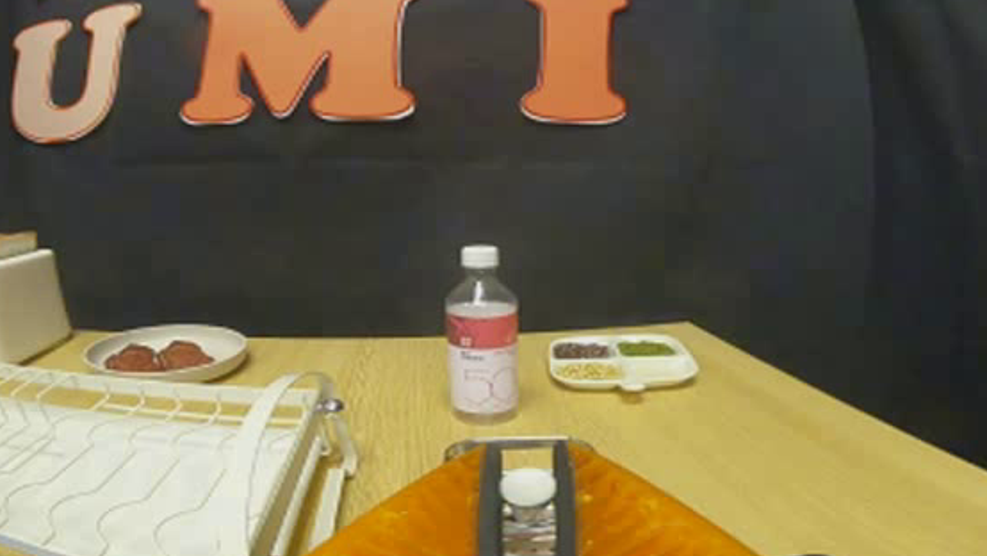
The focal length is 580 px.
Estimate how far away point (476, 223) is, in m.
0.782
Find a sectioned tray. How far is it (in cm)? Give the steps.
Pixel: (622, 360)
Opposite edges: (547, 362), (697, 362)
Size in the image = 697 - 547 = 150 px
Real size ~ 16.4 cm
Distance = focal length * real size / size in the image = 580 * 16.4 / 150 = 63.4 cm
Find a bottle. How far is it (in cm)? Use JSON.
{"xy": [483, 334], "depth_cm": 46.2}
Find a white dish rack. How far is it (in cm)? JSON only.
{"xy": [66, 458], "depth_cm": 31.9}
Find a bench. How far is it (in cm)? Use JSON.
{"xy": [868, 476], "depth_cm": 34.8}
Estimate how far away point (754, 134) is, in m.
0.808
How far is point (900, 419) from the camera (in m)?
0.760
